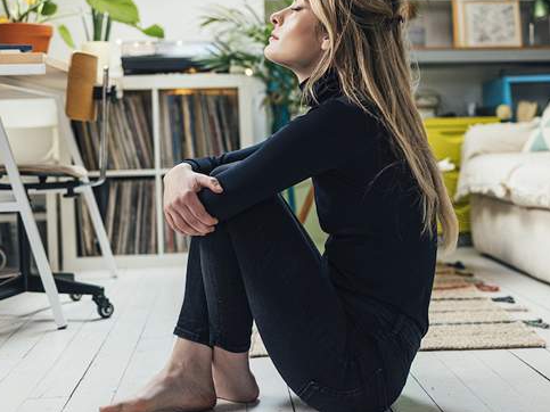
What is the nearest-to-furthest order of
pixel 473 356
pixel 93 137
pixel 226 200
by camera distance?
pixel 226 200, pixel 473 356, pixel 93 137

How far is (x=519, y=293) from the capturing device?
8.83 feet

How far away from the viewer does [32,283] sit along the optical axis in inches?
103

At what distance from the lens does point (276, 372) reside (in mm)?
1811

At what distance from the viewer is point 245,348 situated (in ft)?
4.77

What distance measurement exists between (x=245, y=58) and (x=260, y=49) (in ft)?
1.21

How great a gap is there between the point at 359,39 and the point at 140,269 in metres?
2.47

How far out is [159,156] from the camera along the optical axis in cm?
368

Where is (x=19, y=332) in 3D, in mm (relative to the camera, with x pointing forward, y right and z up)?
(2341, -748, -373)

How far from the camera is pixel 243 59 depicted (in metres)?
3.77

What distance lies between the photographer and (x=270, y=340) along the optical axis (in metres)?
1.33

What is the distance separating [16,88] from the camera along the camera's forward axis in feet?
8.74

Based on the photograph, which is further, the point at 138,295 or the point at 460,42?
the point at 460,42

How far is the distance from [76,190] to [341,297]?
1.77 metres

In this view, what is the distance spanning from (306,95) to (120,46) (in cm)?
255

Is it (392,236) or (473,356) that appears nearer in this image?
(392,236)

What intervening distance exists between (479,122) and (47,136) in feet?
7.47

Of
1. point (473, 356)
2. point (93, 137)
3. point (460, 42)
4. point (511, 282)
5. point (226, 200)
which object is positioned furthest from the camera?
point (460, 42)

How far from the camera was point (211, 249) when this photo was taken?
1.35 m

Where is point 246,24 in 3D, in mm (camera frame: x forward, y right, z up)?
(4138, -150, 965)

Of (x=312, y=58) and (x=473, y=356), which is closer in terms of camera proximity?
(x=312, y=58)

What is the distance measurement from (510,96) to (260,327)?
372 cm

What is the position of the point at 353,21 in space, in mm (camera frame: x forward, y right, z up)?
(1359, 138, 325)
